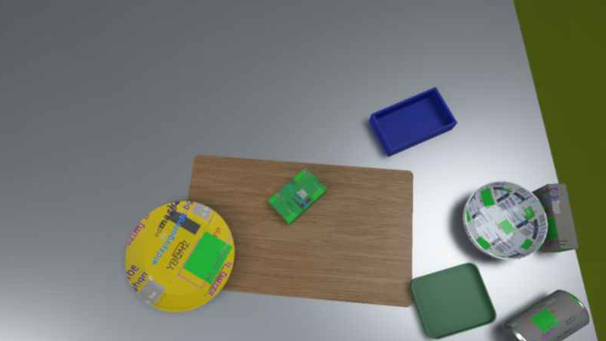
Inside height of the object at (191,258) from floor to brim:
11 mm
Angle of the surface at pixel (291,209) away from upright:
90 degrees
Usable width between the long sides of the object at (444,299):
103 mm
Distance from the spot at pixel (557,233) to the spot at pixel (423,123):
309 mm
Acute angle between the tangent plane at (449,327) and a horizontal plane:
0 degrees
